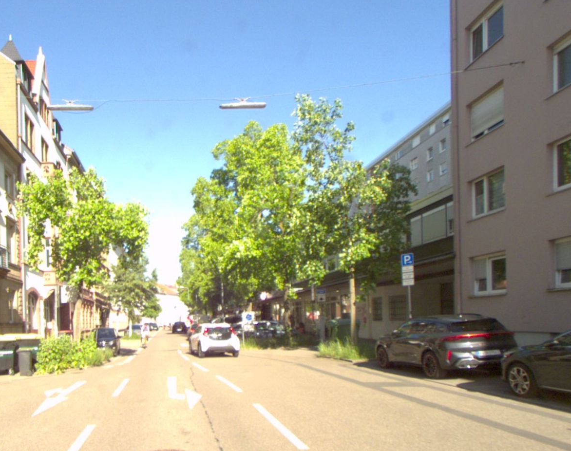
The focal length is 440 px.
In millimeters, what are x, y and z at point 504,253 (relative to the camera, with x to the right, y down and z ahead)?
(6824, 1171, 17235)

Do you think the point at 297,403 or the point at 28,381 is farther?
the point at 28,381

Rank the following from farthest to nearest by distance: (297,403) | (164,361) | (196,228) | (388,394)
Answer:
1. (196,228)
2. (164,361)
3. (388,394)
4. (297,403)

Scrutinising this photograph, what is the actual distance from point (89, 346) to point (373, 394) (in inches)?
436

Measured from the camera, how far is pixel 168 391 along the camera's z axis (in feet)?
32.3

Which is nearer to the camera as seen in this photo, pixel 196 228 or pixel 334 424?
pixel 334 424

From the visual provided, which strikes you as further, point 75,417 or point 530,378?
point 530,378

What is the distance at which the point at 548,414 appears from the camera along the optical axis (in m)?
8.61

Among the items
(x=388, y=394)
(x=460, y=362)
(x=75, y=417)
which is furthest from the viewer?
(x=460, y=362)

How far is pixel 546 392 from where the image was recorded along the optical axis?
8.87 meters

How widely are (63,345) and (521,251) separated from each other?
50.0ft

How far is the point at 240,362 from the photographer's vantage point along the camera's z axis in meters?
17.5

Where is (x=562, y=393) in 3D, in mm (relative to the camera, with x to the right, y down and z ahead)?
(4521, 2930, 8597)

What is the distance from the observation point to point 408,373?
13.9 metres

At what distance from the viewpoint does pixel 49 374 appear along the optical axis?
12.8 meters

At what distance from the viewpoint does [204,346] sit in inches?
696

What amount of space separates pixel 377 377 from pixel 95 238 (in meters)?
10.7

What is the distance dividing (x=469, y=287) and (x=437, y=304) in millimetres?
10692

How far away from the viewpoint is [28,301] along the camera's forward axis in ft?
74.1

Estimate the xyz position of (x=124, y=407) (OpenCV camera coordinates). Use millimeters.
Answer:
(-3092, 3479, 7766)

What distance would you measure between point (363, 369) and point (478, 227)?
6701mm

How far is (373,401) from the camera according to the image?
9.25m

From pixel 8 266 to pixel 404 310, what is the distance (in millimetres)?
21968
